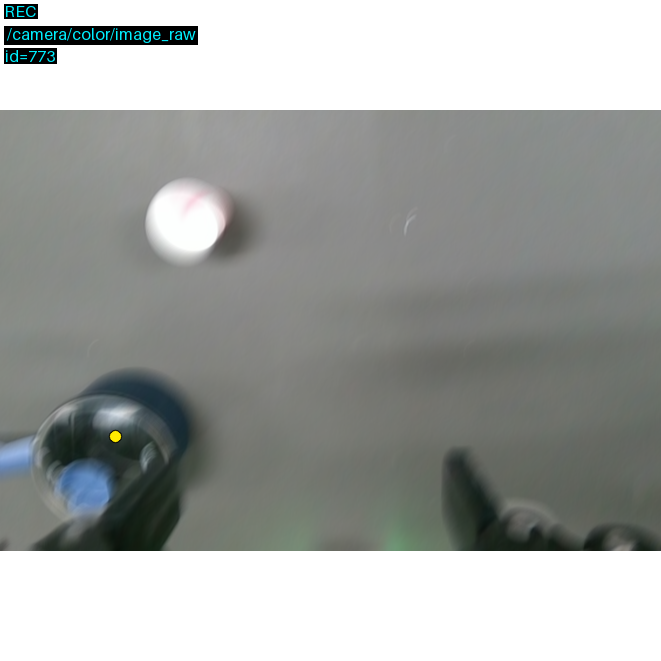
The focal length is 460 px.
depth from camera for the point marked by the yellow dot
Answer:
56.8 centimeters.
